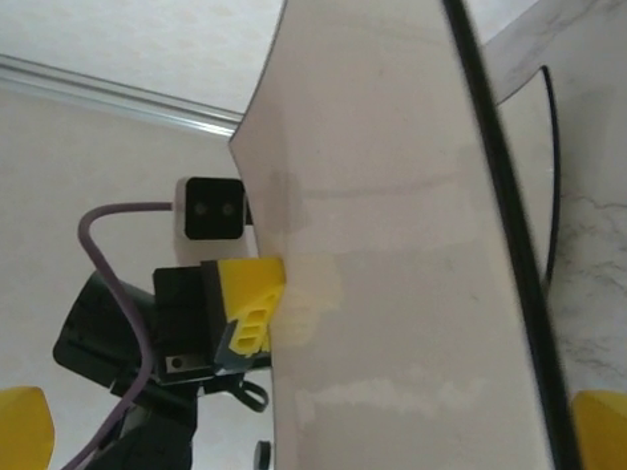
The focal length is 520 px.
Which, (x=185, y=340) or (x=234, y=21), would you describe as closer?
(x=185, y=340)

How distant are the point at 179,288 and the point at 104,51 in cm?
49.0

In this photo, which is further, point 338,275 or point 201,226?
point 201,226

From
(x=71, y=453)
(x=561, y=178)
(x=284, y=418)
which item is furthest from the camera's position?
(x=71, y=453)

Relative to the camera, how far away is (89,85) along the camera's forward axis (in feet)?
2.511

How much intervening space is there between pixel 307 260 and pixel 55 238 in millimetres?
648

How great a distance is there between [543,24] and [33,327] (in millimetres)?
725

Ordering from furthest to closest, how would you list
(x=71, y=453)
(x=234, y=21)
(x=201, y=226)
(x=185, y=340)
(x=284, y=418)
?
(x=71, y=453) > (x=234, y=21) > (x=201, y=226) > (x=185, y=340) > (x=284, y=418)

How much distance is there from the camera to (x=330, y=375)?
210 millimetres

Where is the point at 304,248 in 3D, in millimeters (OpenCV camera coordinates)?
(-4, 6, 225)

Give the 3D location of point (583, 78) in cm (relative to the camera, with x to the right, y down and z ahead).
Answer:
(19.3, -11.1, 36.9)

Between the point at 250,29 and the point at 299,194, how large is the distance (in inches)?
15.56

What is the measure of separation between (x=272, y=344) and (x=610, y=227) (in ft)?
0.718

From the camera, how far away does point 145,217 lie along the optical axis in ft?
2.601

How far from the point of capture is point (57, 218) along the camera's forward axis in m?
0.756

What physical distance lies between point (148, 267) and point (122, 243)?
0.052 metres

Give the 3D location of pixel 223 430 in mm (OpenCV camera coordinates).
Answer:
(-133, 291, 785)

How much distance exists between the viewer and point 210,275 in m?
0.279

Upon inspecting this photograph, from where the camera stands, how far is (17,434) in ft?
0.278

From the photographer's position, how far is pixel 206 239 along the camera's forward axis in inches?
13.13

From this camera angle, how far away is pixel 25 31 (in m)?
0.636

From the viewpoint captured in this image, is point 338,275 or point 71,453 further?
point 71,453

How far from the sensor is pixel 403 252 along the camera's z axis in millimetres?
140
